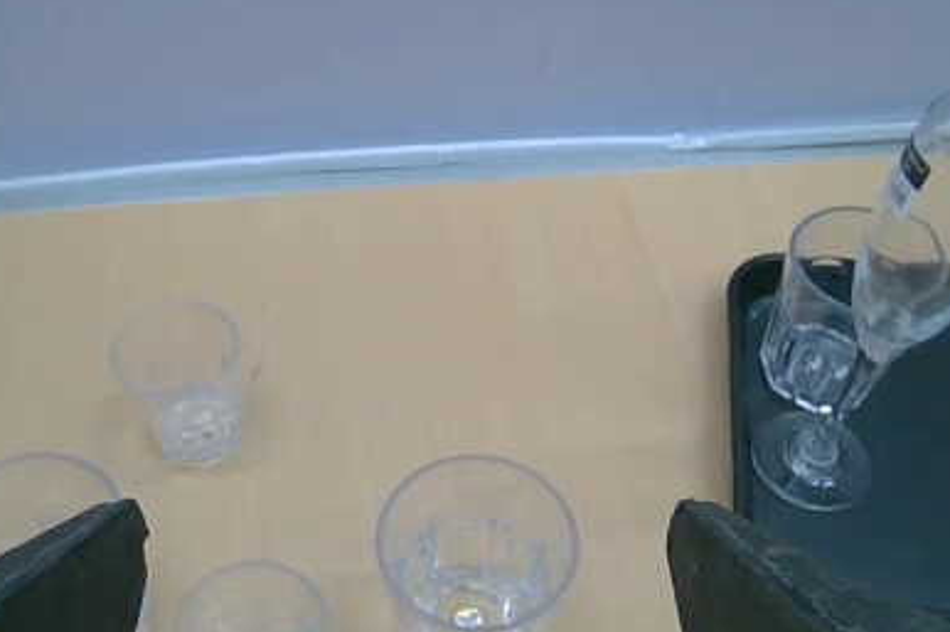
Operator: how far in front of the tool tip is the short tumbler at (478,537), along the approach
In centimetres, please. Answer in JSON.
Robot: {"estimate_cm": 16}
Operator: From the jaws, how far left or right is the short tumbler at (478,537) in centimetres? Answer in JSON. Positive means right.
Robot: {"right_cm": 2}
